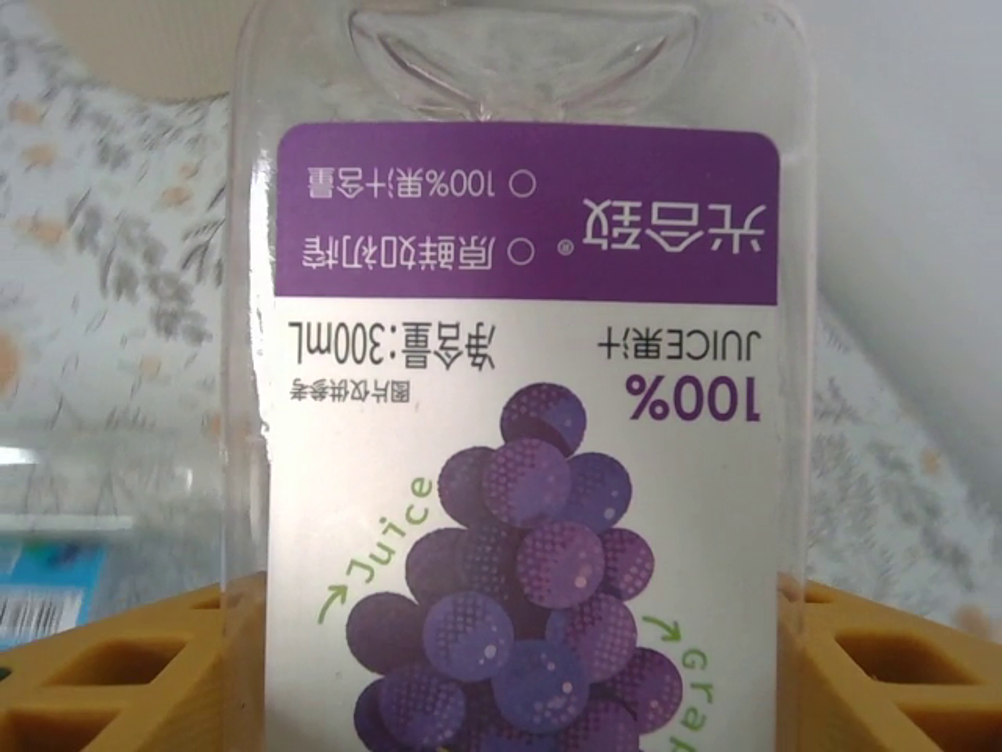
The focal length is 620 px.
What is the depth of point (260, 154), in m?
0.064
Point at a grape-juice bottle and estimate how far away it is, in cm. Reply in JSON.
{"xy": [520, 267], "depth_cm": 6.2}
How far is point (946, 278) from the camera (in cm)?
40.9
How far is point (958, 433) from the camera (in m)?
0.454
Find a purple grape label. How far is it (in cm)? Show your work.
Pixel: (395, 210)
Edges: (277, 207), (778, 216)
Span in pixels = sqrt((778 - 277)^2 + (216 - 207)^2) = 501 px
Actual span: about 5.1 cm
Depth = focal length * actual span / span in pixels = 620 * 5.1 / 501 = 6.3 cm
